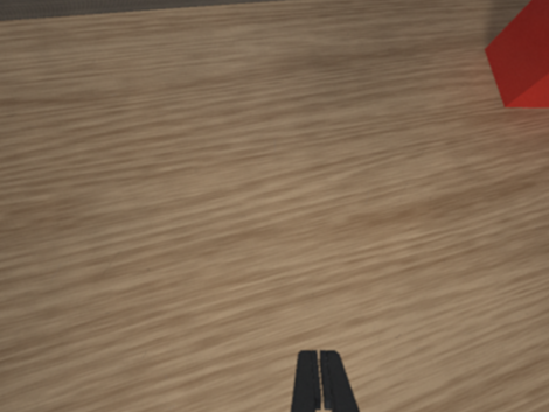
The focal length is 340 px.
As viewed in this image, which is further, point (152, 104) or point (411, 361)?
point (152, 104)

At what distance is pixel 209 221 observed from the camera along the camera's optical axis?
17.4 cm

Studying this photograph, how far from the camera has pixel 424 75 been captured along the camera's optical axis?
0.23m

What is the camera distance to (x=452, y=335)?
17.4 cm

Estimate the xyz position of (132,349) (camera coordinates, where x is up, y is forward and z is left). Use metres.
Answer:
(-0.063, 0.150, 0.062)

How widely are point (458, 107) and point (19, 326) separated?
27.0cm

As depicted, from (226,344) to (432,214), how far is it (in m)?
0.13

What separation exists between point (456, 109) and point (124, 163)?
0.21 m

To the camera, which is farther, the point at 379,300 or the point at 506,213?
the point at 506,213

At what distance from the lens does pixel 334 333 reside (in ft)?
0.54

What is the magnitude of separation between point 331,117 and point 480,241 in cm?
11.3

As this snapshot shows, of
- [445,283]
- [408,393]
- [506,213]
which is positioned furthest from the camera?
[506,213]

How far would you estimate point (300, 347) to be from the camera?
161 mm

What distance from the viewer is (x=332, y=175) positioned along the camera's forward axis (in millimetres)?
194

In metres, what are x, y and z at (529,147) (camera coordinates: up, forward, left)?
(0.039, 0.223, -0.170)

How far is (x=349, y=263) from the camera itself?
7.01 inches

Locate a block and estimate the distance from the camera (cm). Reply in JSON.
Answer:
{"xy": [541, 51], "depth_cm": 20.3}

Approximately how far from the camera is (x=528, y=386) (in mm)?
171
